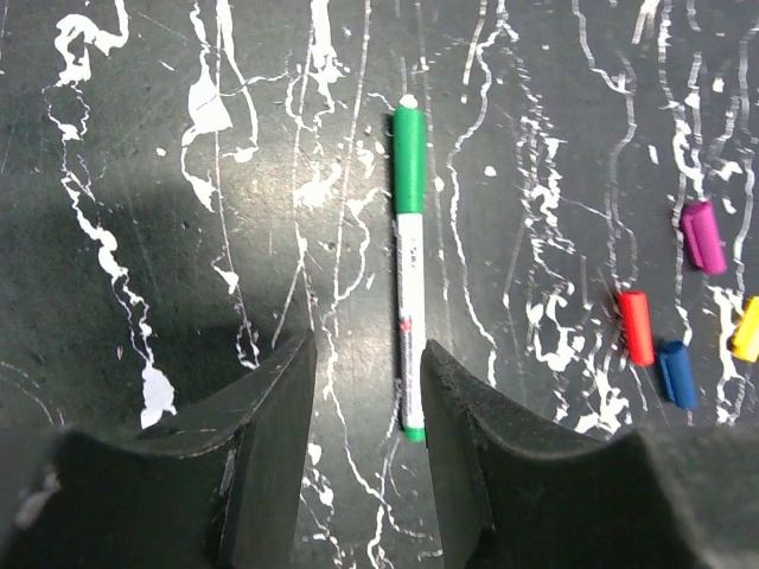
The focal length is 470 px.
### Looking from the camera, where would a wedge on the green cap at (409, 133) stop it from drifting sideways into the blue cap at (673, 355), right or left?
Right

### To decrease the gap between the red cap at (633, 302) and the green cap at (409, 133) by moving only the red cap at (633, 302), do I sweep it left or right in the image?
Left

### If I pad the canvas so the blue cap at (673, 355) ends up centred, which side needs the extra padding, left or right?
Right

